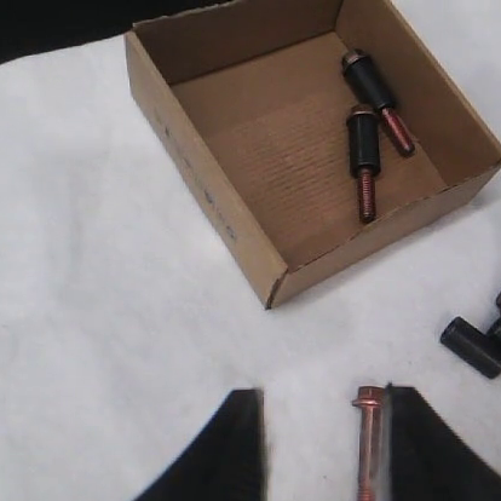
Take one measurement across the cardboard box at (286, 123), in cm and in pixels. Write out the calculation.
Physical size ≈ 15.7 cm
Endpoints: (187, 184), (421, 40)
Size in the image = √((421 − 187)² + (184 − 40)²) = 275 px
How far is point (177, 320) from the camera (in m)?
0.30
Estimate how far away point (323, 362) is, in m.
0.31
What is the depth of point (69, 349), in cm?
28.6
